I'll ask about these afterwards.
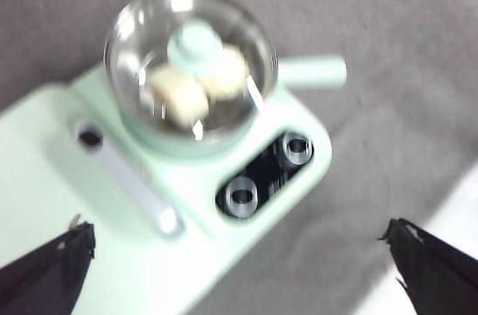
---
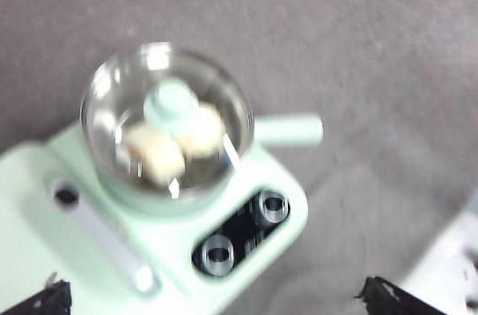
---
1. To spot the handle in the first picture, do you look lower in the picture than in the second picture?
no
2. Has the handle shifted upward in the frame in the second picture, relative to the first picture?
no
